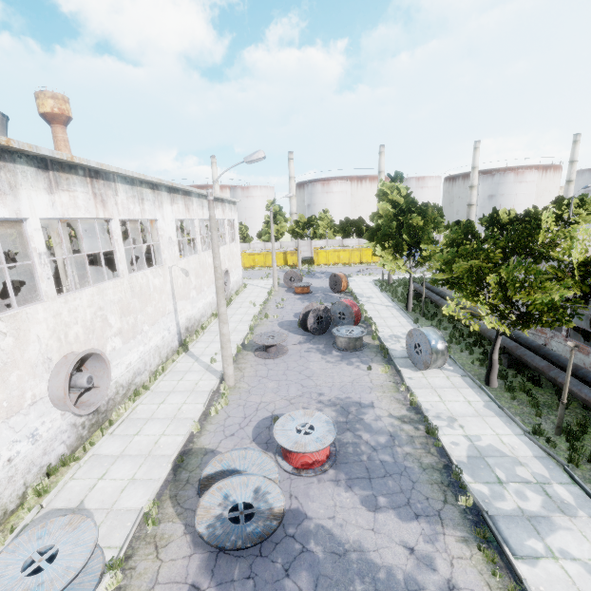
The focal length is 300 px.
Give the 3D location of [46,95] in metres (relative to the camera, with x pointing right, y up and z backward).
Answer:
(-64.00, 51.27, -76.93)

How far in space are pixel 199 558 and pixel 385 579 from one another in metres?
4.22

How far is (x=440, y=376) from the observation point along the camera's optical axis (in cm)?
1459

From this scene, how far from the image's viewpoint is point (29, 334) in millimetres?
9059

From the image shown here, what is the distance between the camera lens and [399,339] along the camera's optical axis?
19.1 metres

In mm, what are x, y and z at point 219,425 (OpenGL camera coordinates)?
(-2927, -5023, -11783)

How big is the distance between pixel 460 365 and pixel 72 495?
53.4 ft

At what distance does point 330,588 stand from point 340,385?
8.12 m

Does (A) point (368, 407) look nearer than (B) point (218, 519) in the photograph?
No

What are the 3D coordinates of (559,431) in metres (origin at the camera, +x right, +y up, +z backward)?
(8.94, -4.63, -10.44)

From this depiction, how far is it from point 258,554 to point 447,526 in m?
4.66

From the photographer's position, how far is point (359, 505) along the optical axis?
8.30m

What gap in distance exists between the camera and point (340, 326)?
19.3 metres

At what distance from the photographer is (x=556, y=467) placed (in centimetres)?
926

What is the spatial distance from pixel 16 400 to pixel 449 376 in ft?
53.8

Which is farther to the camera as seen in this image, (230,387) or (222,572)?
(230,387)

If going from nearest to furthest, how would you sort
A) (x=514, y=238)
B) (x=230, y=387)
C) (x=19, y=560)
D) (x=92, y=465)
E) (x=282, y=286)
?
(x=19, y=560)
(x=92, y=465)
(x=514, y=238)
(x=230, y=387)
(x=282, y=286)

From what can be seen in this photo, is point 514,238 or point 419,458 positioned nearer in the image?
point 419,458

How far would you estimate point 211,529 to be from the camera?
22.9ft

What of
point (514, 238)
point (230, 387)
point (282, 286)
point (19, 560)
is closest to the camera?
point (19, 560)

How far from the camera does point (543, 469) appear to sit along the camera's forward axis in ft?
30.1

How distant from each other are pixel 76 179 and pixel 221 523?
12.1m

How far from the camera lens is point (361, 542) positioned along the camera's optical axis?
7.36 m
